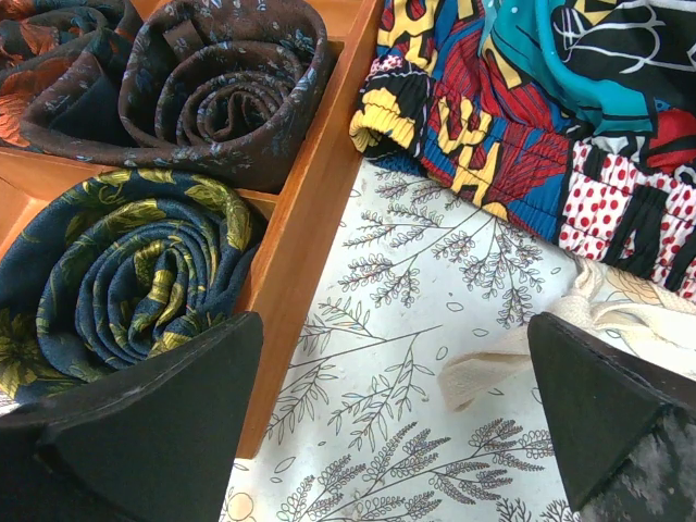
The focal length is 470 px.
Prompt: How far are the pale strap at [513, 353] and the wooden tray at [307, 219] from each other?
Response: 9.7 centimeters

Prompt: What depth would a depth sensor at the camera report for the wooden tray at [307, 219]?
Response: 18.9 centimeters

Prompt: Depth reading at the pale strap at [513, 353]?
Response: 17.9 centimeters

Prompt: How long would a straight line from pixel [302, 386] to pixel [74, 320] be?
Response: 8.7 centimeters

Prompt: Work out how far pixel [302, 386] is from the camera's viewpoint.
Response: 19.5 centimeters

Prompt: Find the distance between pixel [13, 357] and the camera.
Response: 16.0 centimeters

